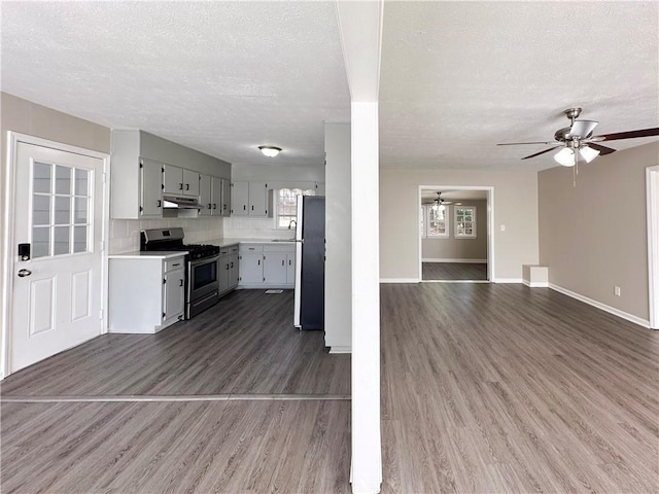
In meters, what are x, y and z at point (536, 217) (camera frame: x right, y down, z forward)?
(4.44, -0.63, 6.84)

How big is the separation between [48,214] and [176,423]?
252 centimetres

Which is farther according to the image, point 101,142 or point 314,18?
point 101,142

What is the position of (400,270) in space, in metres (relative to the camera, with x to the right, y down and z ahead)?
(1.56, 0.51, 7.05)

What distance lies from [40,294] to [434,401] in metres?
3.69

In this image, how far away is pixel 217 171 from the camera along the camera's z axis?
5.75 m

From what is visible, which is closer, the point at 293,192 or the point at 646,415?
the point at 646,415

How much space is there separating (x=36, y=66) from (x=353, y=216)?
2.54 meters

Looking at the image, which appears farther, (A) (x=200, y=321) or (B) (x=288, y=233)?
(B) (x=288, y=233)

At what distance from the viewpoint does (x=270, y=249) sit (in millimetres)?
6195

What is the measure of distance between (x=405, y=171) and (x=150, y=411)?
619 cm

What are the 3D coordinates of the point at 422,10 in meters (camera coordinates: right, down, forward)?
(0.47, -1.19, 1.61)

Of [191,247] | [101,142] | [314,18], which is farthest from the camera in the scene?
[191,247]

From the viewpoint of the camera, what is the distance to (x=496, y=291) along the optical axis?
6152 mm

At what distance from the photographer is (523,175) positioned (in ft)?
22.4

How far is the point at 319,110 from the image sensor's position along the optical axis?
3.09 m

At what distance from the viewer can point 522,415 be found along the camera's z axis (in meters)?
2.24

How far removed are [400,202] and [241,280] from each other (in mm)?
3725

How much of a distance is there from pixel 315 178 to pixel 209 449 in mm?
5145

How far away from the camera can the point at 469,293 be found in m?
6.05

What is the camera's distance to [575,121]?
2951 mm

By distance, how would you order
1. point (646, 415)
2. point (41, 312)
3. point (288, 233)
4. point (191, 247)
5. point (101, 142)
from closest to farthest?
point (646, 415)
point (41, 312)
point (101, 142)
point (191, 247)
point (288, 233)

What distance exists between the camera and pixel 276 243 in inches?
241
